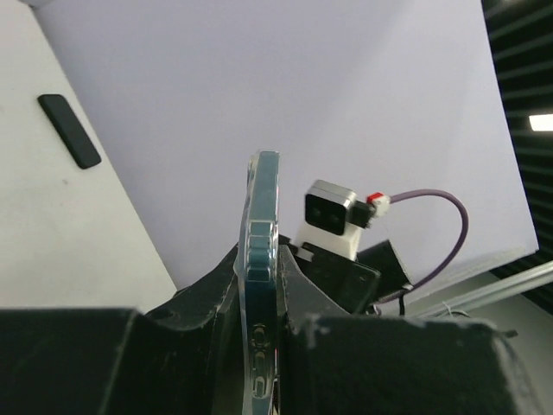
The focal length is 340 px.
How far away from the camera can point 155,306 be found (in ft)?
2.365

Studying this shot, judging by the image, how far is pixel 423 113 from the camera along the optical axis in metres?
0.840

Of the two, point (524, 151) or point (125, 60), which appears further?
point (524, 151)

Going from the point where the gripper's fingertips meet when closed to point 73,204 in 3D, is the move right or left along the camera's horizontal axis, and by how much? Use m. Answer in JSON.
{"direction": "left", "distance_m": 0.352}

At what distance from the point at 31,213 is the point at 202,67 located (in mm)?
482

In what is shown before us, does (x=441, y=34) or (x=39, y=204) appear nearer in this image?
(x=39, y=204)

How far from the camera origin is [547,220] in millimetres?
2828

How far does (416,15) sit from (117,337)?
95.1 cm

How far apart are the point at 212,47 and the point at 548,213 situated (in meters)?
3.171

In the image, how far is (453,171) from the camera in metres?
0.877

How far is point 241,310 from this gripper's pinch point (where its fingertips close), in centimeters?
5.2

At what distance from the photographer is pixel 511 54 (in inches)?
96.63

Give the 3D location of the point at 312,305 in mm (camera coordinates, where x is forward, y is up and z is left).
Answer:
(82, -23, -9)

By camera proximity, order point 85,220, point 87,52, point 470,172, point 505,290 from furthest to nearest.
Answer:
point 470,172
point 505,290
point 87,52
point 85,220

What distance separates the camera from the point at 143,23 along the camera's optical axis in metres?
0.760

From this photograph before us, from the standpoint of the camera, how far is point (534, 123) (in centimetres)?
249.1

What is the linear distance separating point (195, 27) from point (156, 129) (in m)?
0.248

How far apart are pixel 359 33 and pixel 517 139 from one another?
270.7 centimetres

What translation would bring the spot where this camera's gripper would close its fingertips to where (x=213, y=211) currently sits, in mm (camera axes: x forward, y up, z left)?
(709, 17, 148)

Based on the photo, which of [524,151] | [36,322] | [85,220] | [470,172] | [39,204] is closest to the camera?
[36,322]

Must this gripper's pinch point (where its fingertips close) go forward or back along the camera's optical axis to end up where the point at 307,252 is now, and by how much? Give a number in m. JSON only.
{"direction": "forward", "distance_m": 0.166}

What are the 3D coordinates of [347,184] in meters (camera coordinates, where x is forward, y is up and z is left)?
(0.869, 0.068, -0.187)

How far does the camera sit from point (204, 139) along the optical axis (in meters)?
0.819

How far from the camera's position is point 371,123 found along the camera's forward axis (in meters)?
0.839

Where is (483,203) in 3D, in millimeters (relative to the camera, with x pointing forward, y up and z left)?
(901, 21, -559)

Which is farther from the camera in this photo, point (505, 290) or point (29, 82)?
point (505, 290)

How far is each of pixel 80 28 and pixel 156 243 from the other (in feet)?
1.726
